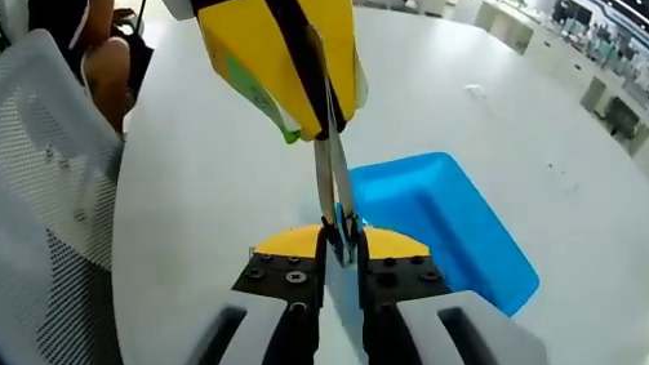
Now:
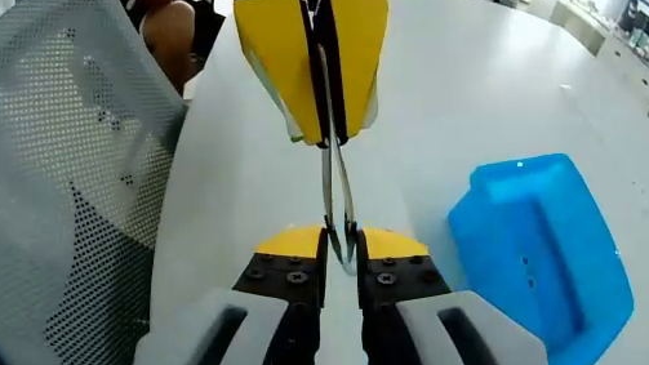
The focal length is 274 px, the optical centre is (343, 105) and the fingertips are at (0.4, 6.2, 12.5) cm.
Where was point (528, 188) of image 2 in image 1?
[413, 184]
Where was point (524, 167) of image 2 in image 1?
[404, 165]
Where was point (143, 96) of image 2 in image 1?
[88, 136]
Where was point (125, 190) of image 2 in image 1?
[79, 223]
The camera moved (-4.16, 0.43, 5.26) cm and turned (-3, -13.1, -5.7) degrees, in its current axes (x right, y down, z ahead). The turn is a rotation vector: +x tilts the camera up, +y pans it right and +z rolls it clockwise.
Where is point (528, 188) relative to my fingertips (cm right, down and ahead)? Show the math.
Match in image 1: (413, 184)
Lens distortion: too large to triangulate
Depth by eye ≈ 19.0 cm
Right of the camera ≈ 16.0 cm
Down from the camera ≈ 7.2 cm
Offset = (right, down, depth) − fingertips = (16.0, 7.2, 19.0) − (0.4, 6.2, 12.5) = (15.6, 1.0, 6.5) cm
Would closing now pinch that exact spot? no
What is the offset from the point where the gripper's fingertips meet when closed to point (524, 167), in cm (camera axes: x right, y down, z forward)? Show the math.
Match in image 1: (404, 165)
Lens distortion: too large to triangulate
Depth by eye ≈ 16.4 cm
Right of the camera ≈ 13.1 cm
Down from the camera ≈ 4.5 cm
Offset = (right, down, depth) − fingertips = (13.1, 4.5, 16.4) − (0.4, 6.2, 12.5) = (12.7, -1.7, 3.9) cm
Would closing now pinch that exact spot? no
